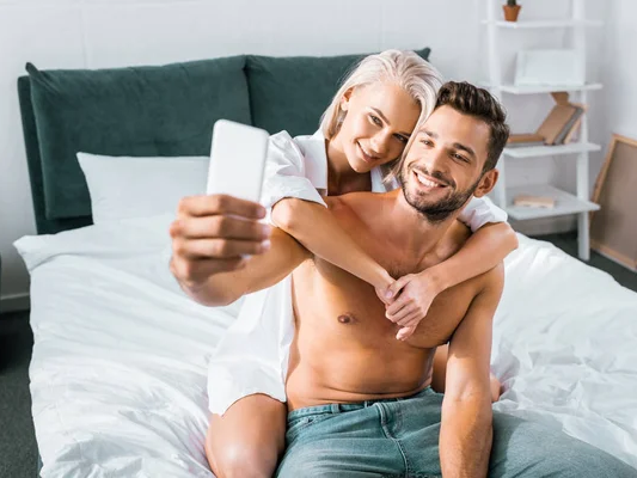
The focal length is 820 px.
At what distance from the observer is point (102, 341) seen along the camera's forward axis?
226 centimetres

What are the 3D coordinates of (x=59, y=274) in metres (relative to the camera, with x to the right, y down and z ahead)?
(-0.84, 0.11, 2.66)

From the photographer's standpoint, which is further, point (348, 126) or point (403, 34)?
point (403, 34)

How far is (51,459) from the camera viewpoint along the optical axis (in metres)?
1.63

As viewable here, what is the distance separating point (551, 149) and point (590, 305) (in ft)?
5.42

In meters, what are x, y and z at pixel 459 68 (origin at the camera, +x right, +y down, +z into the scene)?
(0.69, -0.83, 3.96)

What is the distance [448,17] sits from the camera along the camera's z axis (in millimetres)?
3865

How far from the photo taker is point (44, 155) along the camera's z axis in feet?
9.96

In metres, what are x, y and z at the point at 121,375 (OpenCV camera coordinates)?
(-0.50, 0.34, 2.06)

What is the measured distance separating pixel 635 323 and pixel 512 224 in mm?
2010

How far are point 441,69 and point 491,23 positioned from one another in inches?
12.9

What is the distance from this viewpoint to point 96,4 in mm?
3258

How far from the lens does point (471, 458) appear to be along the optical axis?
153 centimetres

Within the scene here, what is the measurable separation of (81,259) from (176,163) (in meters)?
0.54

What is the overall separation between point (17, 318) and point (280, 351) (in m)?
1.87

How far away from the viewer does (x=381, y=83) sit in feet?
5.88

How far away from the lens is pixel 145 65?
132 inches

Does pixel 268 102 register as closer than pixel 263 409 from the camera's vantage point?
No

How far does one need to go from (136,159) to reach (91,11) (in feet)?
2.26

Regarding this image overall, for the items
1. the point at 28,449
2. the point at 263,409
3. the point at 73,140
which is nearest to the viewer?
the point at 263,409

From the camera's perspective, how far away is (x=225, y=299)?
4.09ft

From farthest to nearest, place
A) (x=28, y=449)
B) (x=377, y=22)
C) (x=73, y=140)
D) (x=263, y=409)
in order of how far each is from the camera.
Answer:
(x=377, y=22) → (x=73, y=140) → (x=28, y=449) → (x=263, y=409)

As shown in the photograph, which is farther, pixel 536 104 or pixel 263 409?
pixel 536 104
